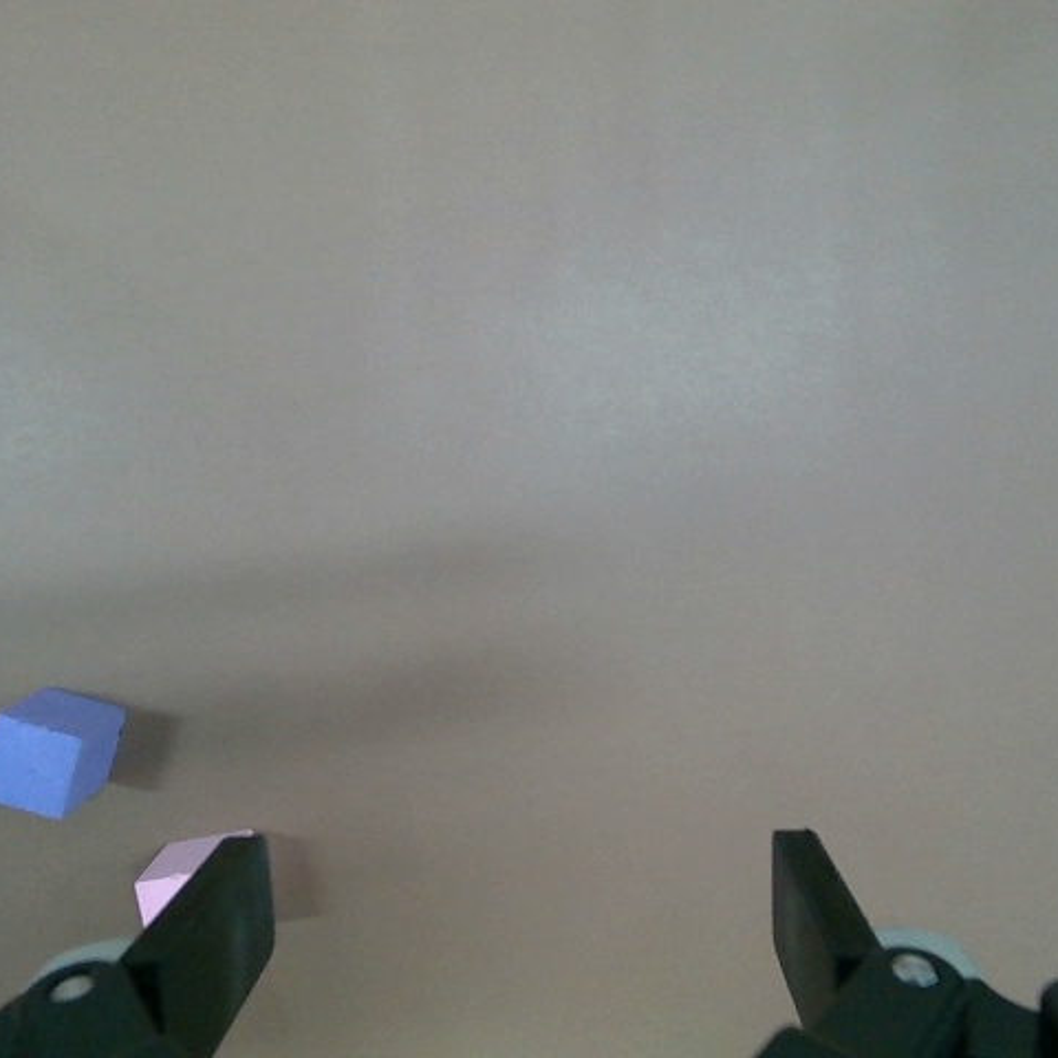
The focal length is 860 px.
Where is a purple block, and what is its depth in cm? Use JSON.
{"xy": [54, 752], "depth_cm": 54.9}
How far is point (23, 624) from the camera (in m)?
0.605
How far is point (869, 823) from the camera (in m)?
0.651
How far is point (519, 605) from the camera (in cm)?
61.8
